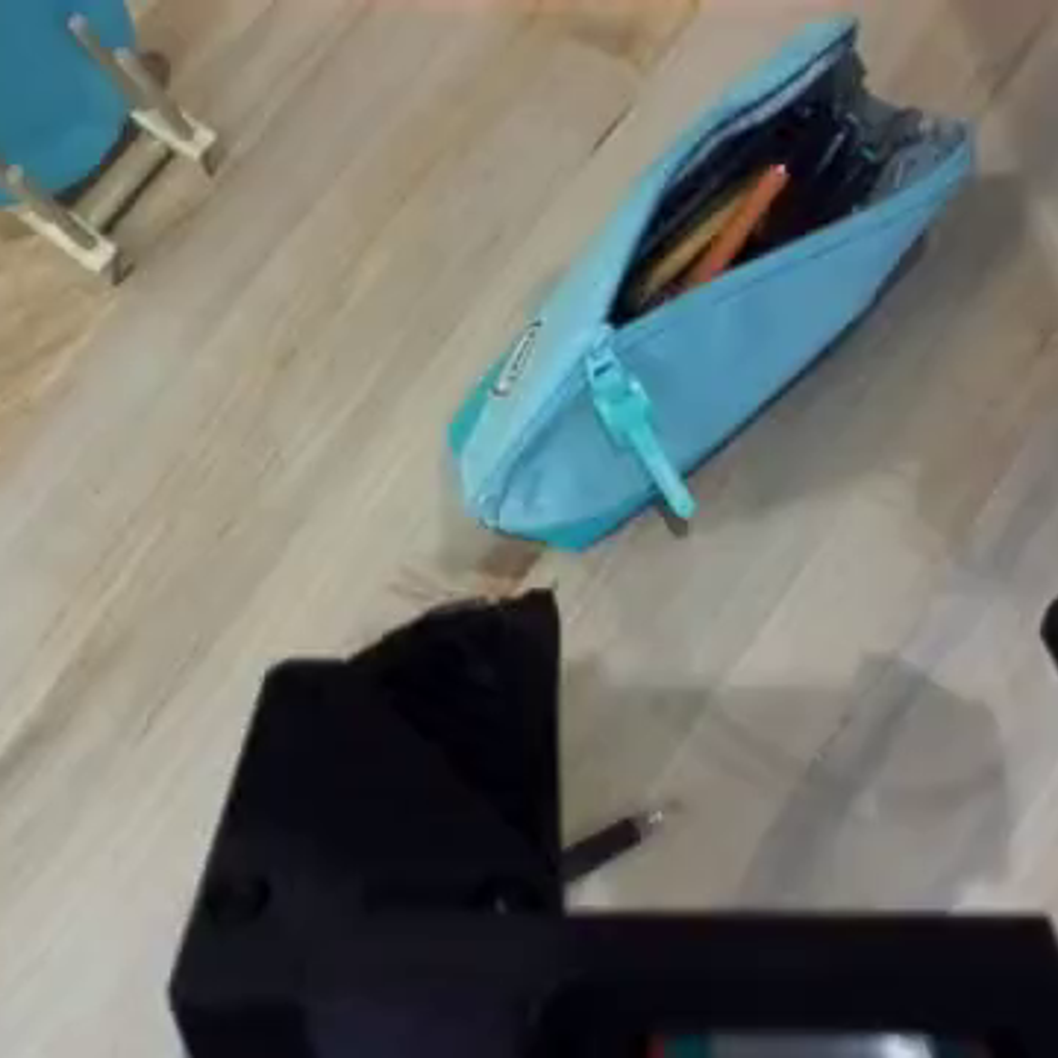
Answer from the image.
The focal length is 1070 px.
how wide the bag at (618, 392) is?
0.093 m.
